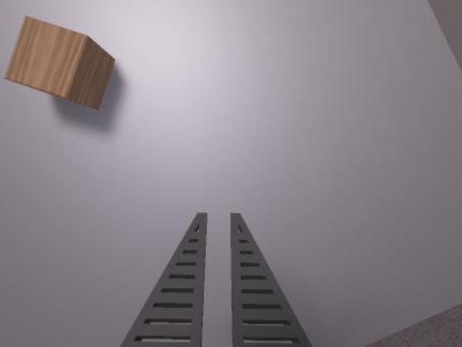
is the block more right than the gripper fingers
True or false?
false

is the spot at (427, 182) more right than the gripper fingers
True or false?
true

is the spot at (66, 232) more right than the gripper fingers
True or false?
false

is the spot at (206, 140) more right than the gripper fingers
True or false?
false

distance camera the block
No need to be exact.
8 in

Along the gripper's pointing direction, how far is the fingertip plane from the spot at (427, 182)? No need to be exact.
3 in

